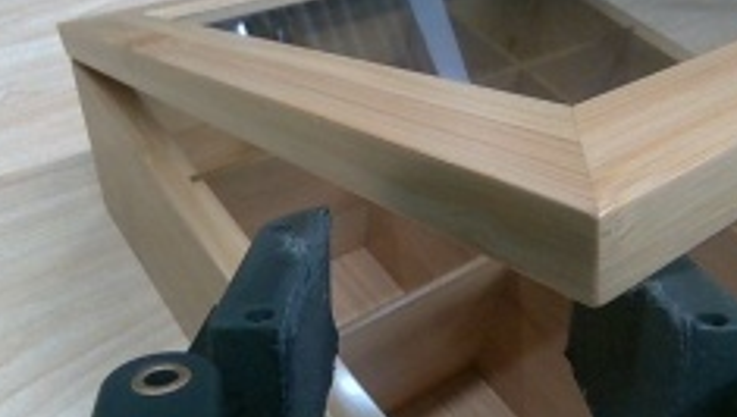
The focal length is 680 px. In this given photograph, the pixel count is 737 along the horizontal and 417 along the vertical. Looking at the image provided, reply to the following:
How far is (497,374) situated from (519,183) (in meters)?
0.174

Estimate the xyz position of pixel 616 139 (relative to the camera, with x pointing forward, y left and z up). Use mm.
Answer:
(84, -31, 9)

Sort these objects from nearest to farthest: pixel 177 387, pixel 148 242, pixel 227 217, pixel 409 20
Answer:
pixel 177 387, pixel 227 217, pixel 148 242, pixel 409 20

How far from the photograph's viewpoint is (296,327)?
7.7cm

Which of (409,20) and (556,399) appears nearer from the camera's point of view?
(556,399)

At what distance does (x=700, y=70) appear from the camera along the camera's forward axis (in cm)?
10.2

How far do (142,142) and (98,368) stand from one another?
84 millimetres

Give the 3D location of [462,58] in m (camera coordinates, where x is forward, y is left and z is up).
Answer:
(0.307, -0.042, 0.067)

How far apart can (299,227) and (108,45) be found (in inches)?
5.43

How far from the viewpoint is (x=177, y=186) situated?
0.205m

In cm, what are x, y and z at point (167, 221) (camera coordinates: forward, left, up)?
(21.4, 6.2, -0.4)

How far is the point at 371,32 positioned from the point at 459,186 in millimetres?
222

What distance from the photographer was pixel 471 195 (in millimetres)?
83

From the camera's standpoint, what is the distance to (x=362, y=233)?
27.9 centimetres

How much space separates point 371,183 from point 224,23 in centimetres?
19.0

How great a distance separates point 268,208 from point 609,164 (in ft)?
0.603

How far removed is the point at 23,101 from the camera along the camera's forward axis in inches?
13.54

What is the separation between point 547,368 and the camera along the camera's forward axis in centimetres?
21.4

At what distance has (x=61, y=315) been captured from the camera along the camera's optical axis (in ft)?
0.837

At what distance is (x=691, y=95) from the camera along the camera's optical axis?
94 millimetres

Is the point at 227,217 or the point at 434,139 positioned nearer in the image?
the point at 434,139

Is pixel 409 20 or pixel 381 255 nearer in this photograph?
pixel 381 255

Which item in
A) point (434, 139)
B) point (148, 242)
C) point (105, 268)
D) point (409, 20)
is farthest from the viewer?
point (409, 20)
